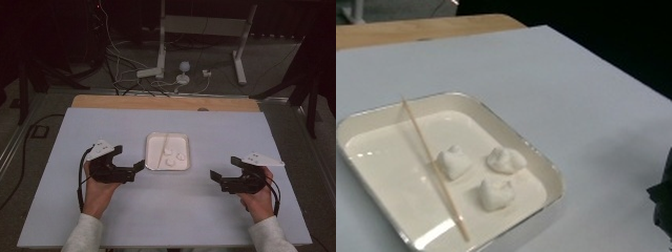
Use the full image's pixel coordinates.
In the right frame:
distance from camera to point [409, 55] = 40.9 centimetres
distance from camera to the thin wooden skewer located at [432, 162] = 27.6 centimetres
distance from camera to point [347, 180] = 23.8 centimetres
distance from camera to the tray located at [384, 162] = 26.1 centimetres
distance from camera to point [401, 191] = 24.6 centimetres
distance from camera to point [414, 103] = 31.0 centimetres
